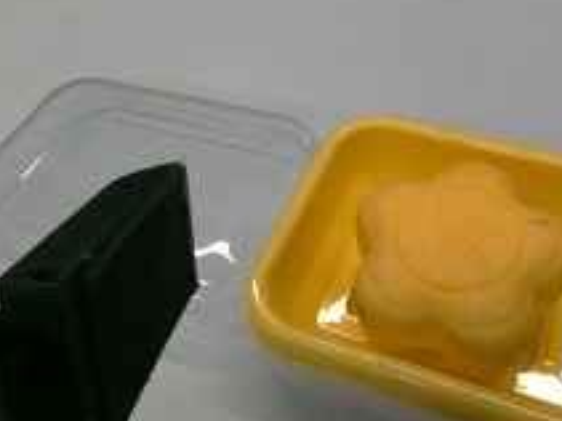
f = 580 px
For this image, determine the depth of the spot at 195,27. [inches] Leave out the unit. 12.5
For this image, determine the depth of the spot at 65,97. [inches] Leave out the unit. 11.7
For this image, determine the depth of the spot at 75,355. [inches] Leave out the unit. 2.8
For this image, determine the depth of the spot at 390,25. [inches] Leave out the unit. 11.5
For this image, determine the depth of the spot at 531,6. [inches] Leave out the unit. 11.1
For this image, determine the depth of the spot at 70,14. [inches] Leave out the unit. 13.6
